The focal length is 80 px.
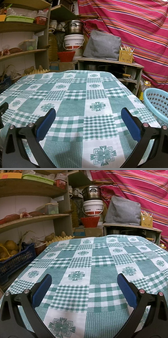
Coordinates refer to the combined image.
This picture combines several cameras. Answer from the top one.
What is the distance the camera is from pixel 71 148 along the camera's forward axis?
11.5 centimetres

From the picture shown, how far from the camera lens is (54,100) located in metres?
0.27

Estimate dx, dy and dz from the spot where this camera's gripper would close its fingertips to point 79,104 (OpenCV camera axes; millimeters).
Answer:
(-23, 28, 117)

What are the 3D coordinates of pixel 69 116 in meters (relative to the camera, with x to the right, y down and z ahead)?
(-0.039, 0.087, 0.197)

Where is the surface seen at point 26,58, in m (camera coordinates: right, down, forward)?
(-0.735, -0.316, 0.784)

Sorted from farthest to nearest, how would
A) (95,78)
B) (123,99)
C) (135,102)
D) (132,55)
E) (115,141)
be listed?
1. (132,55)
2. (95,78)
3. (123,99)
4. (135,102)
5. (115,141)

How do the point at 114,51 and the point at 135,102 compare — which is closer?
the point at 135,102

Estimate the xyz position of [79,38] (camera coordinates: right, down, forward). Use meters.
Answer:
(-0.068, -0.635, 0.970)

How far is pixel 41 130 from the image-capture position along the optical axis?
6.5 centimetres

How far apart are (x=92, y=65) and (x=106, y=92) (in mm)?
704

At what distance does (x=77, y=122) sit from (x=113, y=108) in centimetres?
11.6

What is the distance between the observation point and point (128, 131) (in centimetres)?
13.9

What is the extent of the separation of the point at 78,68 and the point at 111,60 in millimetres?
394

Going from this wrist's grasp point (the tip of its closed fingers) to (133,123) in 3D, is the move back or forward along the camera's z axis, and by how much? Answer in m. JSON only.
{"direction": "back", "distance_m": 0.064}

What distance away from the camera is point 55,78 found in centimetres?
47.3

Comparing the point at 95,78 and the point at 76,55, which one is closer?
the point at 95,78

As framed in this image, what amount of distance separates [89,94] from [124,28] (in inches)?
45.40

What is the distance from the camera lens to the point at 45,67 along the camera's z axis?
90.3 centimetres

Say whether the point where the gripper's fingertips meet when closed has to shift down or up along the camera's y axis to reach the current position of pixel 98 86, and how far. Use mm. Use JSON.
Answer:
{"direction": "up", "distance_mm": 27}

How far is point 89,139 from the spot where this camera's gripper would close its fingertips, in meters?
0.07

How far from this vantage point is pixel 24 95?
0.934 ft

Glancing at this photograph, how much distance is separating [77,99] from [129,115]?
0.693 feet

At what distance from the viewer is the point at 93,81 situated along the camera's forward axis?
419 millimetres

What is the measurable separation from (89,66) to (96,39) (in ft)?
1.16

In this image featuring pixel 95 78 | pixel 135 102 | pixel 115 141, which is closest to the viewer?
pixel 115 141

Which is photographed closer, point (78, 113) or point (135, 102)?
point (78, 113)

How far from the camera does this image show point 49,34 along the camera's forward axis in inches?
33.01
